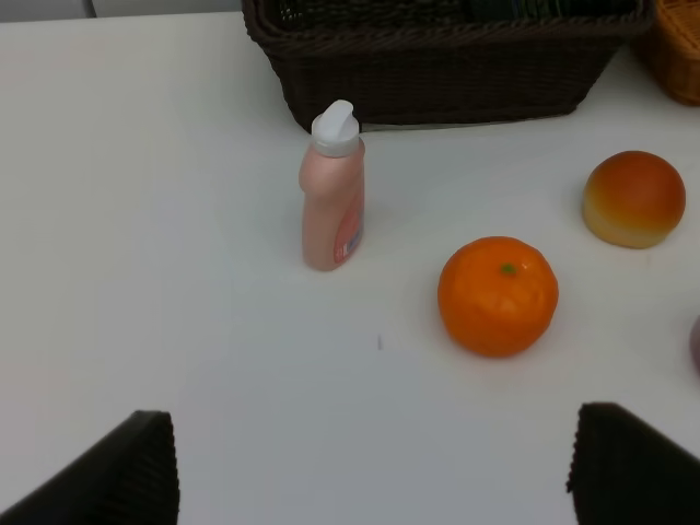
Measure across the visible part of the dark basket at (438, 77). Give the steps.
True size ~ 24.8 cm
Opposite edges: (271, 65), (606, 65)
Size in the image = 606 - 271 = 335 px
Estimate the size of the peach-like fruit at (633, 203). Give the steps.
True size ~ 6.7 cm
Opposite edges: (633, 151), (633, 248)
Size in the image = 248 - 151 = 97 px
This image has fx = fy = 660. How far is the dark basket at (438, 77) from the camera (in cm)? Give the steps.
Depth = focal length * true size / size in the image = 660 * 24.8 / 335 = 48.9 cm
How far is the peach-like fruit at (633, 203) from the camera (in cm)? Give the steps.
Depth = focal length * true size / size in the image = 660 * 6.7 / 97 = 45.6 cm
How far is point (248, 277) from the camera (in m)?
0.449
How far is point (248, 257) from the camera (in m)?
0.459
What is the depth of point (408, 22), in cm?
60.1
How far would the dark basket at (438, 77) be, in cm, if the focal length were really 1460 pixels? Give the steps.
Depth = focal length * true size / size in the image = 1460 * 24.8 / 335 = 108.1 cm
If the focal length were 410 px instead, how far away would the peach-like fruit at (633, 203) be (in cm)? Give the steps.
Depth = focal length * true size / size in the image = 410 * 6.7 / 97 = 28.3 cm
